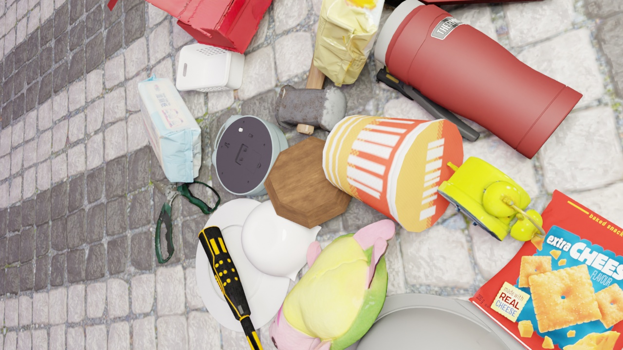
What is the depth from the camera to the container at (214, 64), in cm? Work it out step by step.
Edge pixels: (177, 68), (243, 68)
Actual size across the view: about 11.5 cm
Size in the image = 243 - 177 = 66 px
Focal length: about 450 px
Distance = focal length * actual size / size in the image = 450 * 11.5 / 66 = 78.4 cm
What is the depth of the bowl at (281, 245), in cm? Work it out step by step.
Edge pixels: (242, 226), (306, 259)
Actual size across the view: about 10.2 cm
Size in the image = sqrt((306 - 242)^2 + (259 - 226)^2) = 72 px
Distance = focal length * actual size / size in the image = 450 * 10.2 / 72 = 63.8 cm
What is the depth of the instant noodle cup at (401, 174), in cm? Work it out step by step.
Edge pixels: (322, 162), (463, 162)
Actual size across the view: about 16.4 cm
Size in the image = 463 - 322 = 141 px
Distance = focal length * actual size / size in the image = 450 * 16.4 / 141 = 52.3 cm
